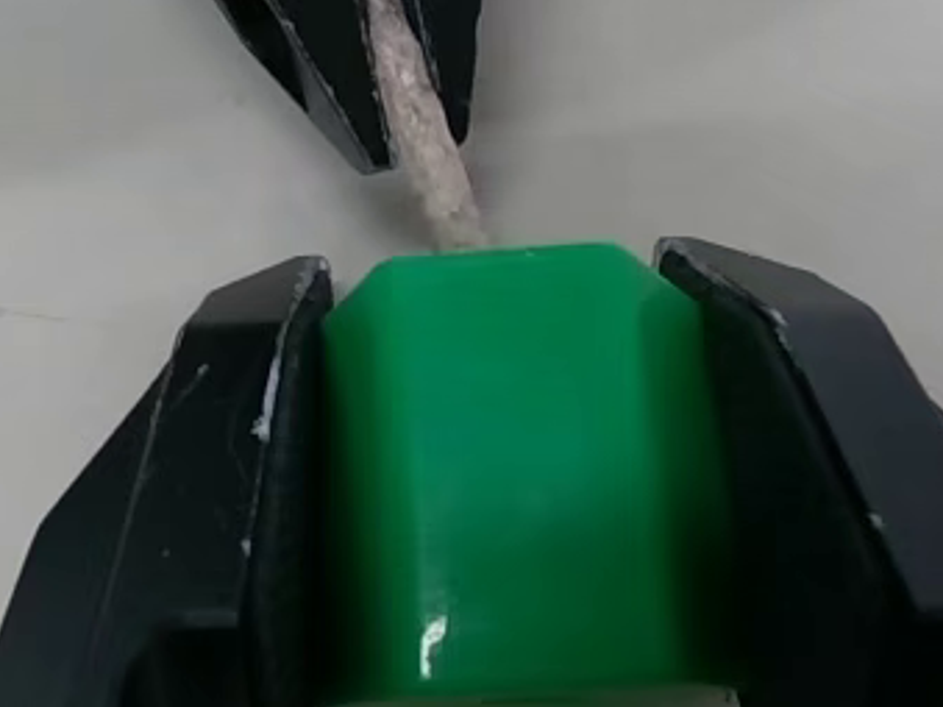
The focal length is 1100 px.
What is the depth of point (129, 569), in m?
0.06
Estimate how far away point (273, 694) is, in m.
0.06
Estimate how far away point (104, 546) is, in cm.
6.3
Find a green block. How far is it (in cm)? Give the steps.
Position in the image: (524, 488)
Edge pixels: (516, 253), (527, 701)
Span in the image = √((527 - 516)² + (701 - 253)²) = 448 px
Actual span ≈ 3.1 cm
Depth = focal length × actual span / span in the image = 1100 × 3.1 / 448 = 7.6 cm
